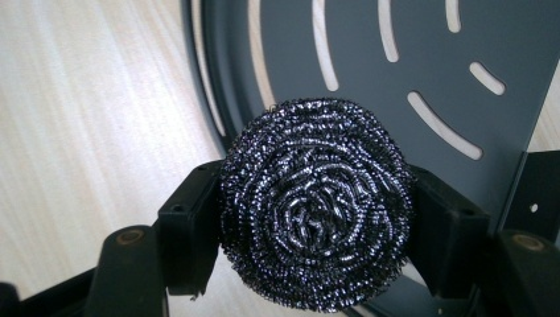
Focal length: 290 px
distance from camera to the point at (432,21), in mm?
170 mm
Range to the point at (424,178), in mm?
82 mm
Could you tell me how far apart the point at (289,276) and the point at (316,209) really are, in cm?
1.9 cm
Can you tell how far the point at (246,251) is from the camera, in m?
0.074 m
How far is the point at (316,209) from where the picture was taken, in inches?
2.7 in
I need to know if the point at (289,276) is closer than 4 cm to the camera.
No
